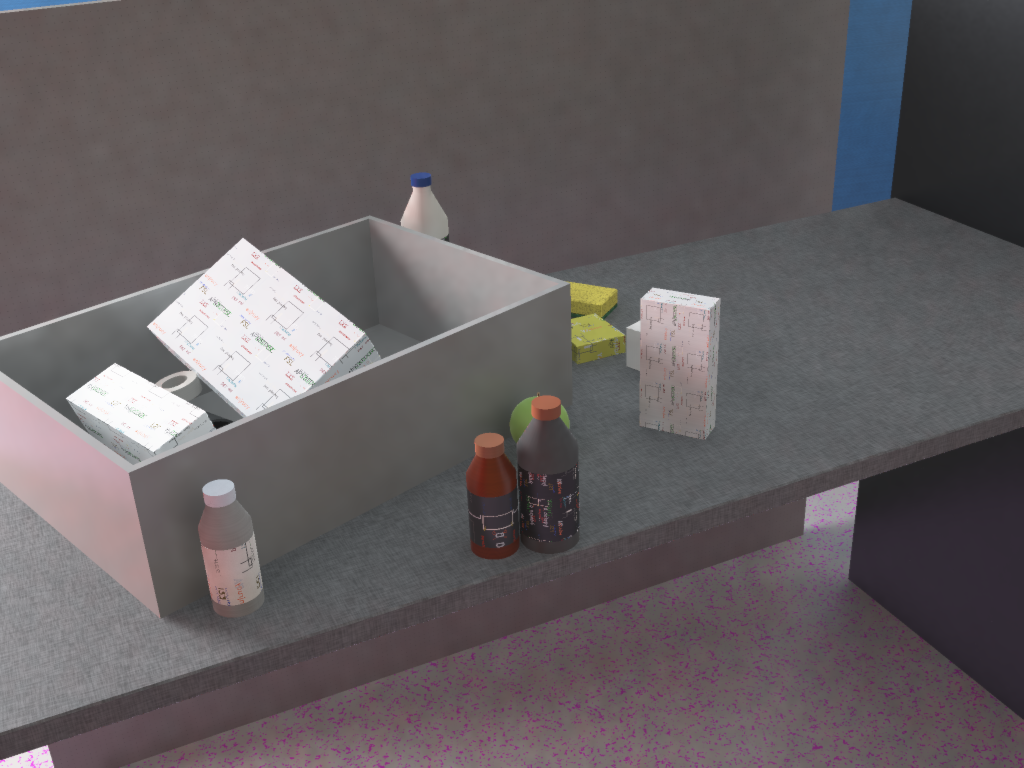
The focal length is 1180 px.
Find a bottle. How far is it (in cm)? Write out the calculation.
Position in the image: (548, 480)
Edge pixels: (545, 395), (551, 553)
Apparent size = sqrt((551 - 545)^2 + (553 - 395)^2) = 158 px
Real size: about 17.1 cm
Distance = focal length * real size / apparent size = 1180 * 17.1 / 158 = 127.7 cm
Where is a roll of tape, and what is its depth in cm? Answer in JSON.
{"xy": [182, 385], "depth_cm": 139.8}
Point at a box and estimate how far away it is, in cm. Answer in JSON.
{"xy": [595, 339], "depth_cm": 164.9}
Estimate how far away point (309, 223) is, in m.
1.941
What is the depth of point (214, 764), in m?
2.206
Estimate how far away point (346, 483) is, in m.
1.298
